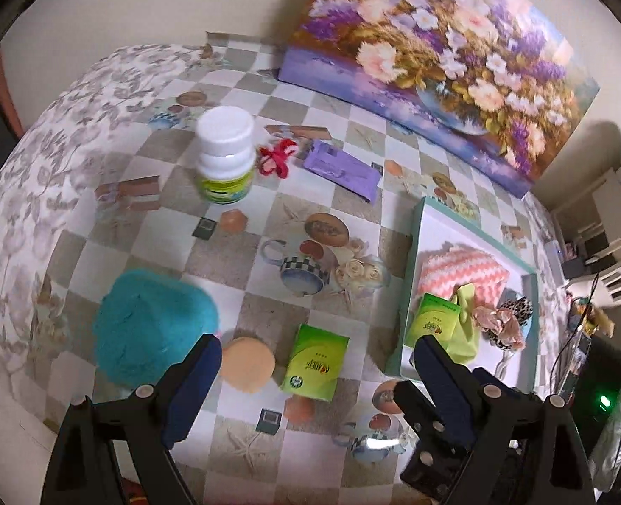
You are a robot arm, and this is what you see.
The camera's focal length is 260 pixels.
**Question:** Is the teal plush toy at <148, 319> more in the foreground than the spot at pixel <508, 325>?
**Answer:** Yes

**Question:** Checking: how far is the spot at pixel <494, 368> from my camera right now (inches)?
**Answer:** Looks like 11.2in.

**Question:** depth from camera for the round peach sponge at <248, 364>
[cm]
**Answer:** 20.9cm or so.

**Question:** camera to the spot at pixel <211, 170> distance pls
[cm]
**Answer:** It's roughly 21.2cm from the lens.

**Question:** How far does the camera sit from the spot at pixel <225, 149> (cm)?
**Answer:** About 19.2cm.

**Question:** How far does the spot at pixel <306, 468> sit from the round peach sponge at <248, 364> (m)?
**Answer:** About 0.124m.

